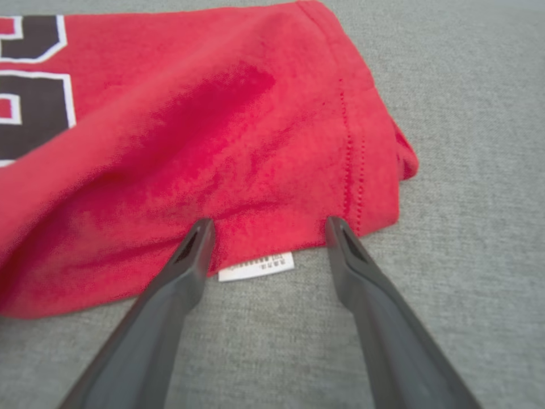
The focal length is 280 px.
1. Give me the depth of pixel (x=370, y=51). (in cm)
I'd estimate 16.7 centimeters.
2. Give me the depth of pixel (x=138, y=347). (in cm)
I'd estimate 5.9 centimeters.
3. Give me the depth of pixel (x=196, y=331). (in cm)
I'd estimate 8.5 centimeters.
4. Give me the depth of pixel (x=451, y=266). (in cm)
I'd estimate 10.0 centimeters.
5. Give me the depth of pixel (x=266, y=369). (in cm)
I'd estimate 8.1 centimeters.
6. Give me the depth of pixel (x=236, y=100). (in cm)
I'd estimate 11.9 centimeters.
